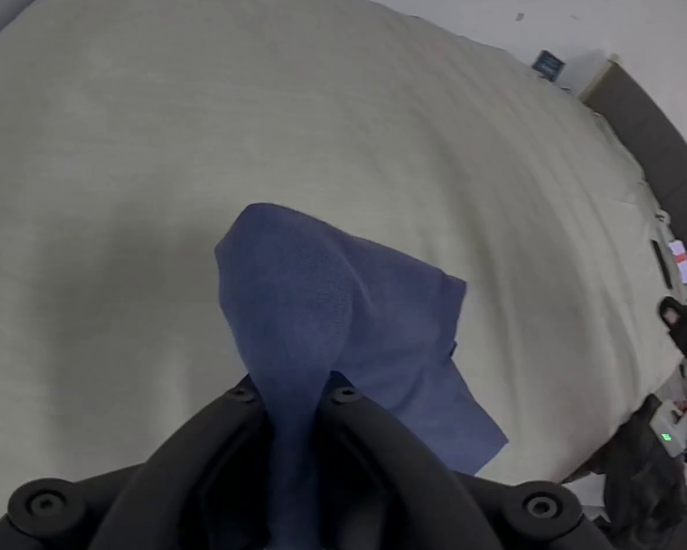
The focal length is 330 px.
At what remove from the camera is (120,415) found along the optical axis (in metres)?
0.167

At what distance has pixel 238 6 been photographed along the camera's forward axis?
1.438ft

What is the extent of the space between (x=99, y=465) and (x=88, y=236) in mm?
168

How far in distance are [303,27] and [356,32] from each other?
132mm

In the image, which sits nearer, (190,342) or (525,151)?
(190,342)

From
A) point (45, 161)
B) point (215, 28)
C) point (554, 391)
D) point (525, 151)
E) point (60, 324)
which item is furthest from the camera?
point (525, 151)

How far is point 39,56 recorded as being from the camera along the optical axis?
9.05 inches

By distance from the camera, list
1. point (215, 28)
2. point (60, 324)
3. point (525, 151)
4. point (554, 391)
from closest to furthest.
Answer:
point (60, 324), point (554, 391), point (215, 28), point (525, 151)

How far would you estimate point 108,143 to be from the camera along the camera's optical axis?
23.6 cm

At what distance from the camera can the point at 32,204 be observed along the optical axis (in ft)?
0.604

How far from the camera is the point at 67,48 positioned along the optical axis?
25.3 centimetres

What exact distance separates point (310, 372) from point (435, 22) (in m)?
1.256

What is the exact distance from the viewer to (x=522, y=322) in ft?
1.157

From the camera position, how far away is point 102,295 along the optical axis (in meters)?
0.191

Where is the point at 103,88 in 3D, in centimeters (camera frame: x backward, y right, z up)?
(-25.5, -26.1, 20.1)

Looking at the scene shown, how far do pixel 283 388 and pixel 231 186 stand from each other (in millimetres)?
224

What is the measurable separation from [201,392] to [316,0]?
80.9cm

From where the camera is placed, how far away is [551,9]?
0.855 metres

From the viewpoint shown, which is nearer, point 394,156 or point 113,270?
point 113,270

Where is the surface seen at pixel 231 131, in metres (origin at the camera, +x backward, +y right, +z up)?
(-0.300, -0.112, 0.145)

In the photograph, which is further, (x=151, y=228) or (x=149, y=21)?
(x=149, y=21)

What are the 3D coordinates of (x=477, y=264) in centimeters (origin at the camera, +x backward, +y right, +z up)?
(-35.8, 15.2, 0.8)

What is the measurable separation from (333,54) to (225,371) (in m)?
0.490
